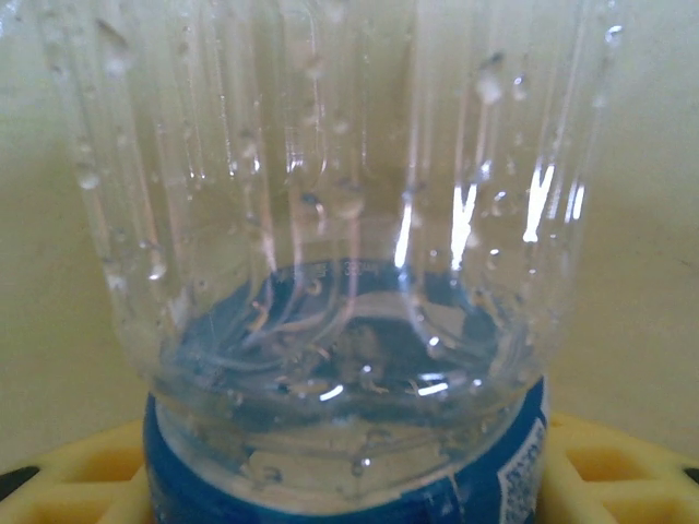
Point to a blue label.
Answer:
(351, 273)

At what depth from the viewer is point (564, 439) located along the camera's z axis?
73 mm

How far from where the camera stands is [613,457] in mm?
68

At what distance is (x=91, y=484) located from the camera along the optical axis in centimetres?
6.0

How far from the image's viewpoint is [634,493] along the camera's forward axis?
2.30 inches

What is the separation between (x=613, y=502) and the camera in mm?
58

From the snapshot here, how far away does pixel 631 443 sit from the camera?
7.0cm

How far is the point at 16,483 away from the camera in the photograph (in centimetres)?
6.1

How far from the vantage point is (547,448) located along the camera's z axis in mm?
71
